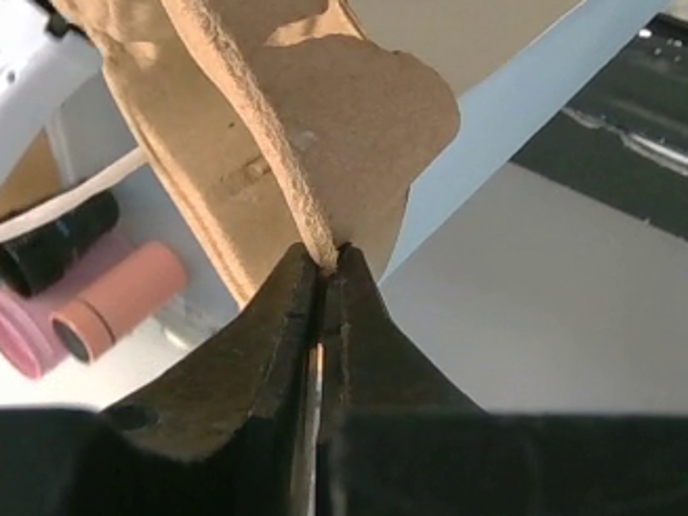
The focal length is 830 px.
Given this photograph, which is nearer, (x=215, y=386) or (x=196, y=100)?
(x=215, y=386)

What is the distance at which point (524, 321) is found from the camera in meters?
0.606

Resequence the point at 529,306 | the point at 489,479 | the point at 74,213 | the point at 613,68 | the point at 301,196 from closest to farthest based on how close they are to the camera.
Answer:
1. the point at 489,479
2. the point at 301,196
3. the point at 613,68
4. the point at 529,306
5. the point at 74,213

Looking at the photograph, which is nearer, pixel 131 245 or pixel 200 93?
pixel 200 93

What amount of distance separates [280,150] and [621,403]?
1.688 ft

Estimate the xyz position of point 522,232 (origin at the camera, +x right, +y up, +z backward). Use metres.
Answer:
(0.120, 0.017, -0.556)

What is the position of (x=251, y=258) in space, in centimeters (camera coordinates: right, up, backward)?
(-2.0, 0.0, -17.9)

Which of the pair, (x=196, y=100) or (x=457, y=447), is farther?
(x=196, y=100)

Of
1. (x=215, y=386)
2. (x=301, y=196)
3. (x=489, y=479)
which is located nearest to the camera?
(x=489, y=479)

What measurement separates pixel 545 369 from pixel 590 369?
0.038 metres

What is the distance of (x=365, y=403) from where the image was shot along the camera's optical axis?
0.269 ft

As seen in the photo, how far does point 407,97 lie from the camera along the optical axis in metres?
0.162

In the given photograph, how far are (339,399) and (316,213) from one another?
5.9cm

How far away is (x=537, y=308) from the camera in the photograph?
1.936 feet

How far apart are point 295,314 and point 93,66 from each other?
1.446 ft

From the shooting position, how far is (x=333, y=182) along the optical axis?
0.148 meters

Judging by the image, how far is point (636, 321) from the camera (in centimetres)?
53.8

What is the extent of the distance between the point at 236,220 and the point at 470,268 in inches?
17.47

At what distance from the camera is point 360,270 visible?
0.130 m

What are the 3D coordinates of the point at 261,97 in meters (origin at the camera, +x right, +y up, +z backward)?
(-0.014, 0.027, -0.140)

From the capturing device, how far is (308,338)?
0.105 meters

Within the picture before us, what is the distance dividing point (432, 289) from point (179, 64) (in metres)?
0.483

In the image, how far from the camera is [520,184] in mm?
532
